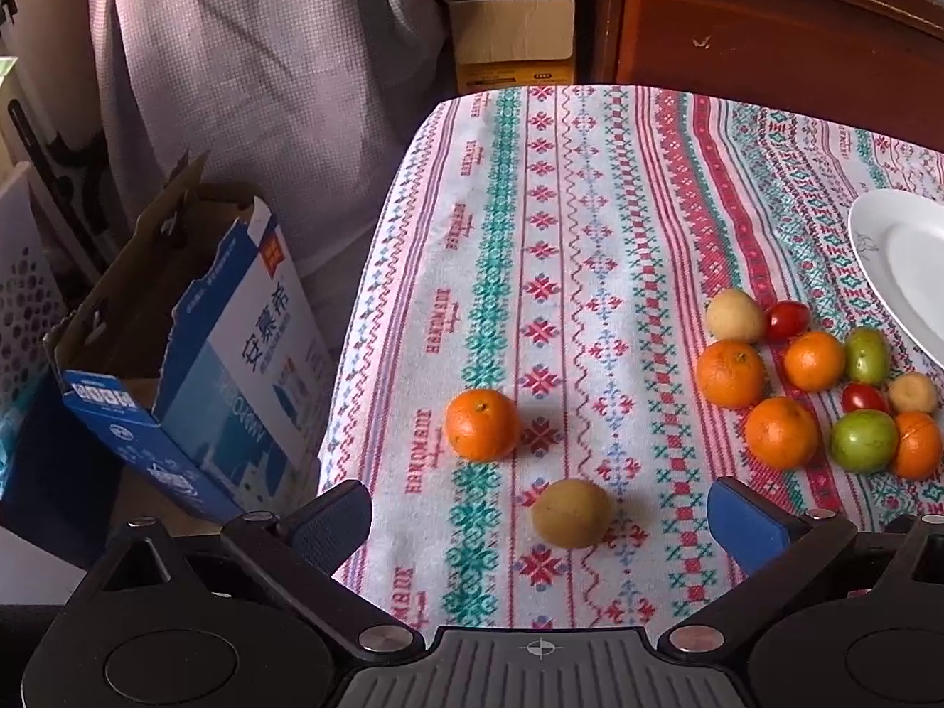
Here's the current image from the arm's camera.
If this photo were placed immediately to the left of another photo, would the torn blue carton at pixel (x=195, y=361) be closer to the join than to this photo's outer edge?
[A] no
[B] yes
[A] no
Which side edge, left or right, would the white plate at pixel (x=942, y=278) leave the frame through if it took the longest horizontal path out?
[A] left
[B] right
[A] left
